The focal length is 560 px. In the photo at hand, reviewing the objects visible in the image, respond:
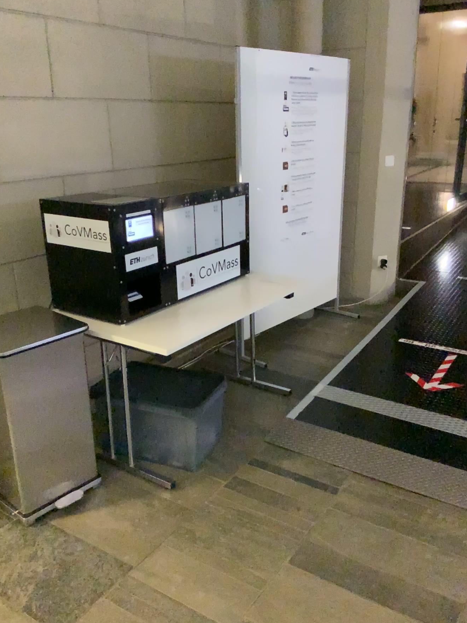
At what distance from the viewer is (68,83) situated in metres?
3.00

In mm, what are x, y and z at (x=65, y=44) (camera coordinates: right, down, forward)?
(-875, -1392, 2944)

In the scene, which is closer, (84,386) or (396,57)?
(84,386)

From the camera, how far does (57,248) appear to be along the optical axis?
249cm

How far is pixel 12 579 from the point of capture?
2021mm

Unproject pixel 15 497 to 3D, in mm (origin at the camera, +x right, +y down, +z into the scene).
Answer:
(-913, 778, 2371)

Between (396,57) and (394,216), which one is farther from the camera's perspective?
(394,216)

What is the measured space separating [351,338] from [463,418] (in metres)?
1.28

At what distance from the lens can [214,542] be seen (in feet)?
7.14

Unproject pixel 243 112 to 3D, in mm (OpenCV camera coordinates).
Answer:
(58, -1186, 3369)

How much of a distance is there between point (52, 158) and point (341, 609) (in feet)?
8.20

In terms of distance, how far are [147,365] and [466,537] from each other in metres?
1.60

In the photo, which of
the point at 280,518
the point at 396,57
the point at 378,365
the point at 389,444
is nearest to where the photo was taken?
the point at 280,518

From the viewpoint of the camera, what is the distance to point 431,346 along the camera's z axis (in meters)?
3.69

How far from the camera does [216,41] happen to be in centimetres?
404

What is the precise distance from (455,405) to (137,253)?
74.7 inches

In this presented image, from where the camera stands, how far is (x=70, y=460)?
249 cm

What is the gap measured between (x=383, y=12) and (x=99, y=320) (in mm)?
3242

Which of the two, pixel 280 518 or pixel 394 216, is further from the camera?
pixel 394 216

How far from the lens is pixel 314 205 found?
13.6ft

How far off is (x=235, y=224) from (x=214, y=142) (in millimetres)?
1440

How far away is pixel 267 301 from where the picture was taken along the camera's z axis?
2.81 m

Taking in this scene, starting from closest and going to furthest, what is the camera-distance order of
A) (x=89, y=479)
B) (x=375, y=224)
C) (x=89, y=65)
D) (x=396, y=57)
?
(x=89, y=479), (x=89, y=65), (x=396, y=57), (x=375, y=224)
